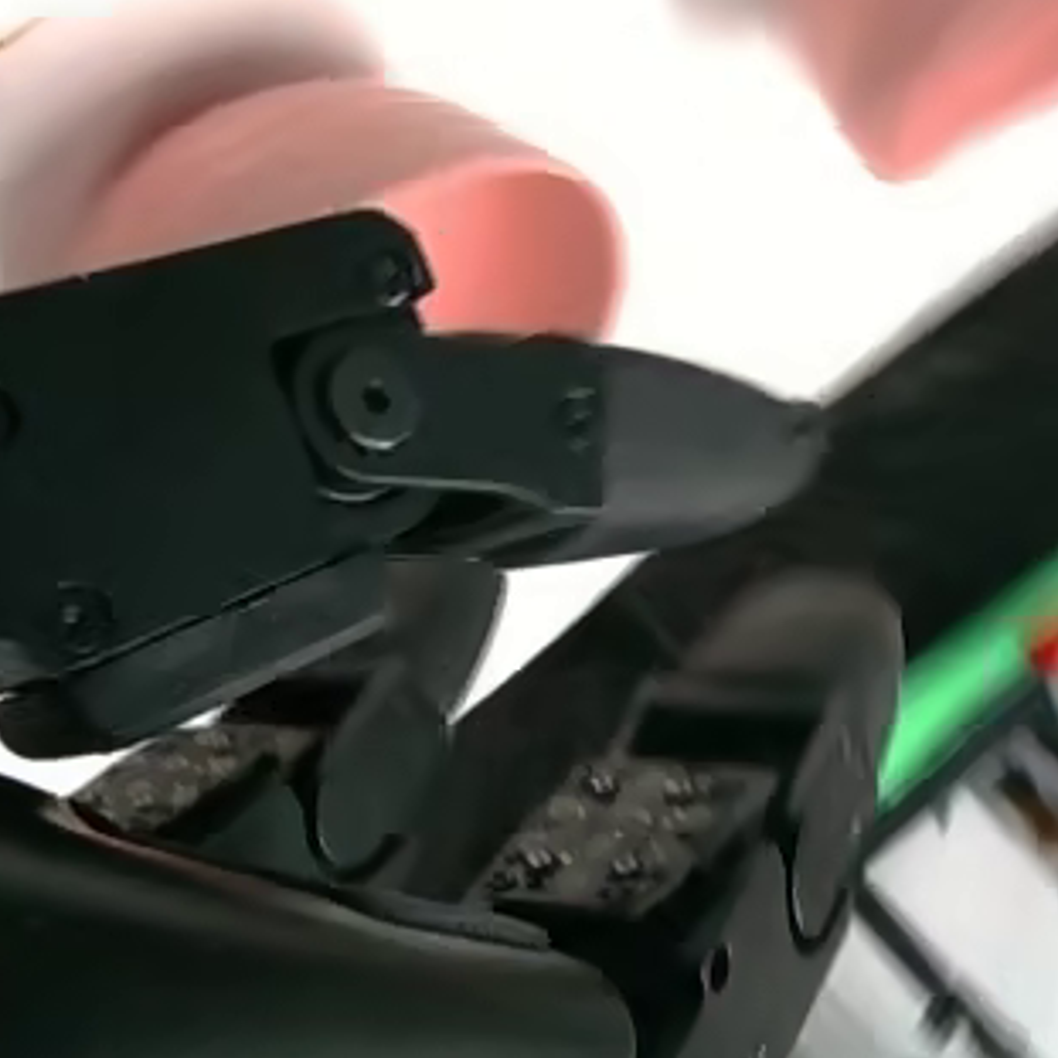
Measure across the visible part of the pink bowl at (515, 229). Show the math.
Real span ≈ 8.9 cm
Opposite edges: (129, 160), (617, 238)
Span in pixels = sqrt((617 - 129)^2 + (238 - 160)^2) = 494 px
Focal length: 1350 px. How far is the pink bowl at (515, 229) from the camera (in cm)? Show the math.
Distance = focal length * real span / span in pixels = 1350 * 8.9 / 494 = 24.3 cm
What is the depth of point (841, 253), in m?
0.513
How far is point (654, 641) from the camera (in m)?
0.950
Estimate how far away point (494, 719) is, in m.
0.944
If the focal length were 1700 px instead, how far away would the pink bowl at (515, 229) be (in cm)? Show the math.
Distance = focal length * real span / span in pixels = 1700 * 8.9 / 494 = 30.6 cm
